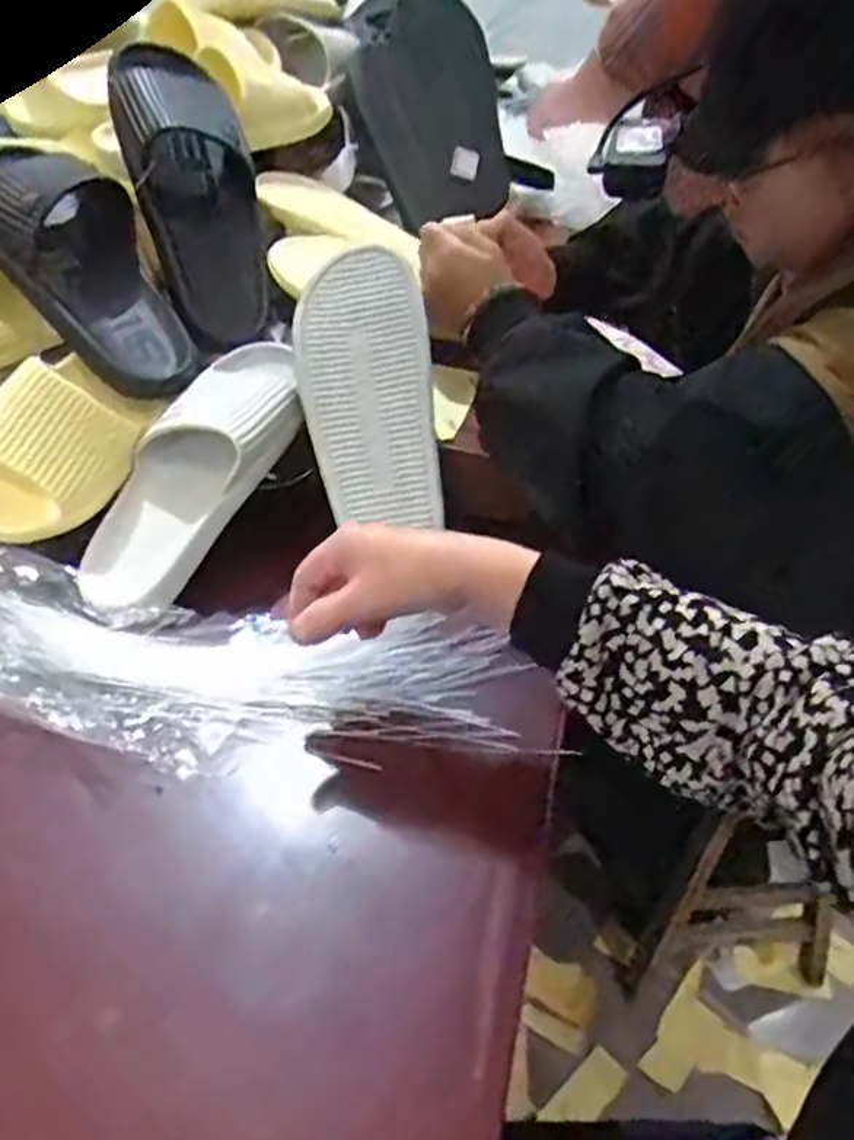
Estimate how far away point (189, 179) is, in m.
0.700
